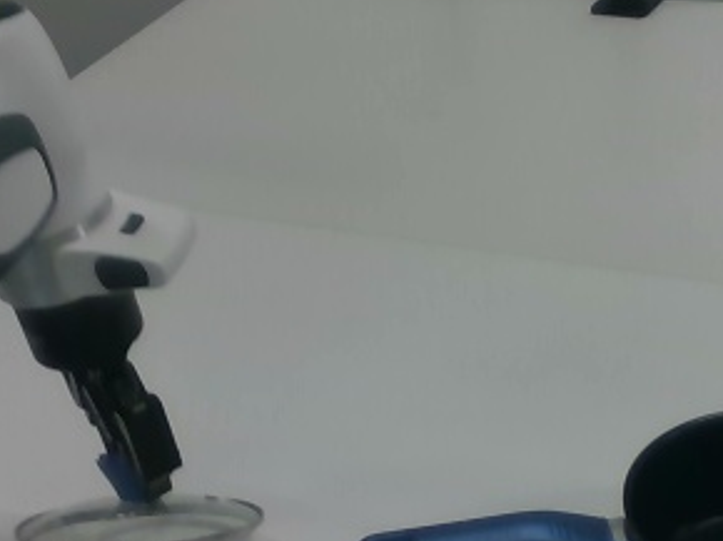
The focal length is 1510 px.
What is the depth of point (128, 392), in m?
0.969
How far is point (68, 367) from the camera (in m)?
0.962
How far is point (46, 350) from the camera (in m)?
0.958
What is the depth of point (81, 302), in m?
0.946
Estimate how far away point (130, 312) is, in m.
0.973
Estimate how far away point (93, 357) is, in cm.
96.1
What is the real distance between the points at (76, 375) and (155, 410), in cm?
7.9
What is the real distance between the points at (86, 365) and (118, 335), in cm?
2.8
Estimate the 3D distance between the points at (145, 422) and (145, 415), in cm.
0.6
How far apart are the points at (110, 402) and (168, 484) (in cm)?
8.0
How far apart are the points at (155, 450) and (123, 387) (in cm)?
5.1
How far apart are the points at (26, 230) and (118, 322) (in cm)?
13.3
